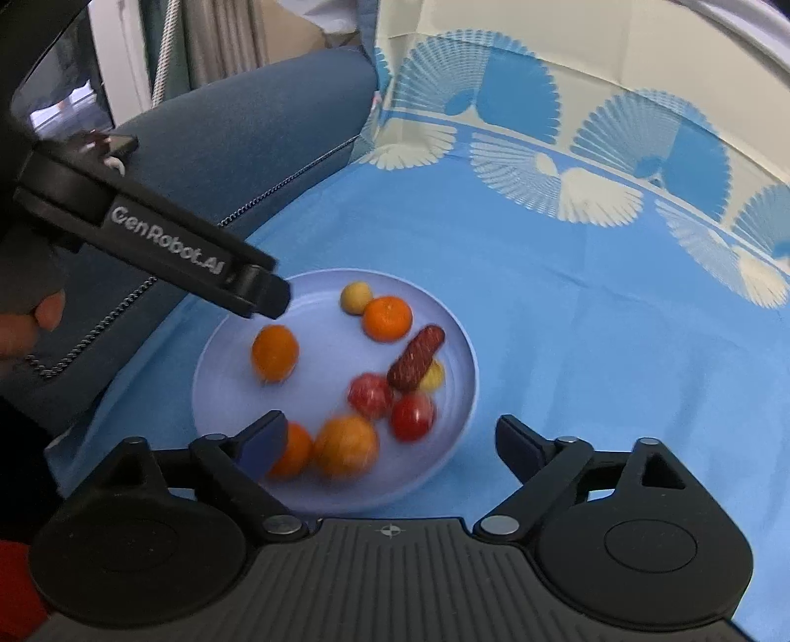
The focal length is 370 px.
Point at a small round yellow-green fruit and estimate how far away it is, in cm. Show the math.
Position in the image: (358, 293)
Edge pixels: (345, 312), (365, 282)
Span in pixels = √((365 - 345)² + (312 - 282)²) = 36 px
Actual span ≈ 2.9 cm
Depth = focal length × actual span / span in pixels = 370 × 2.9 / 36 = 29.8 cm
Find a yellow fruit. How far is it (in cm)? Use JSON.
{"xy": [434, 378], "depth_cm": 24.6}
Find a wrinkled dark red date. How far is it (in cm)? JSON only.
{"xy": [413, 364], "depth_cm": 23.1}
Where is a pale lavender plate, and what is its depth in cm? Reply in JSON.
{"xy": [228, 397], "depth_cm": 24.9}
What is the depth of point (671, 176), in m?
0.40
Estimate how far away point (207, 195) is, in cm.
31.2
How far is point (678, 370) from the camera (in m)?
0.26
